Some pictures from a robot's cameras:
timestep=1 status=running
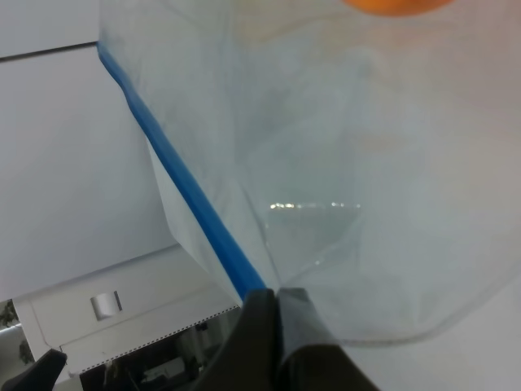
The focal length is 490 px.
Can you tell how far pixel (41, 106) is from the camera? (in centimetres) Maybe 68.9 centimetres.
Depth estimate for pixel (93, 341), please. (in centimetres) The camera is 110.5 centimetres from pixel (93, 341).
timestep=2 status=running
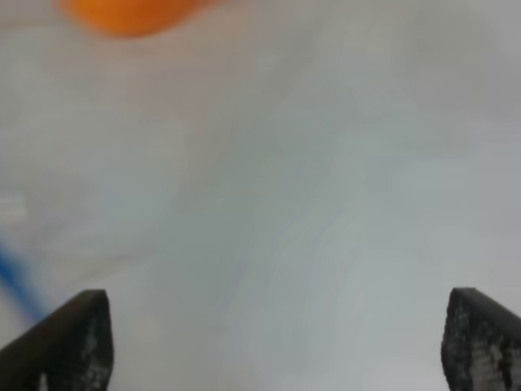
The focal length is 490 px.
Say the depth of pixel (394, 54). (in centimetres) Estimated at 18.9 centimetres.
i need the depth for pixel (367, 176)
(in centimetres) Maybe 20.9 centimetres.
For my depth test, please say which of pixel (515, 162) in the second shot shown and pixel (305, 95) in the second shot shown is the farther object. Pixel (305, 95) in the second shot shown lies farther out.
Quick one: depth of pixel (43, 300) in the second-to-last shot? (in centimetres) Pixel (43, 300) in the second-to-last shot sits about 102.3 centimetres away.
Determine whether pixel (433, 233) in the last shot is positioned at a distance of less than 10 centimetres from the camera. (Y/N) N
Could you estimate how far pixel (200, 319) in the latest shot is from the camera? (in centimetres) Close to 27.6 centimetres.
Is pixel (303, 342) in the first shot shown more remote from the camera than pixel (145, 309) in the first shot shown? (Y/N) N
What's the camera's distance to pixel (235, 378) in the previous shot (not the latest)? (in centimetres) Depth: 8.1 centimetres.
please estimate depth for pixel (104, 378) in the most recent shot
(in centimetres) That's 8.4 centimetres.
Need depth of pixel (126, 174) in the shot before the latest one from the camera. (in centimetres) About 76.6 centimetres.
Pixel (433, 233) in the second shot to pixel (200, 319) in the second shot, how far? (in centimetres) It comes to 13.8 centimetres.
